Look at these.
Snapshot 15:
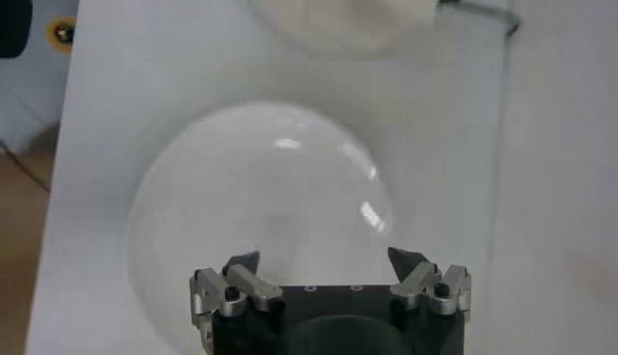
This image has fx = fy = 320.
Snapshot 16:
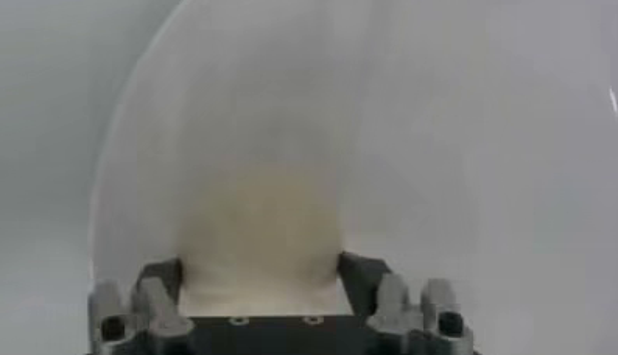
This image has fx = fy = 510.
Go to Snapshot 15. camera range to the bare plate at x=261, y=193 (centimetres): 38.4
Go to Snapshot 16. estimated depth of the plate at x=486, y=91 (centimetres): 26.9
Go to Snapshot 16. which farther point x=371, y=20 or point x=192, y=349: point x=371, y=20
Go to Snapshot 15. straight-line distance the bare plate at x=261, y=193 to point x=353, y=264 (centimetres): 15.0
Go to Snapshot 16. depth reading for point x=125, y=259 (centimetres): 21.4
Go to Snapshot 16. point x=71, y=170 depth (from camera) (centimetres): 22.1
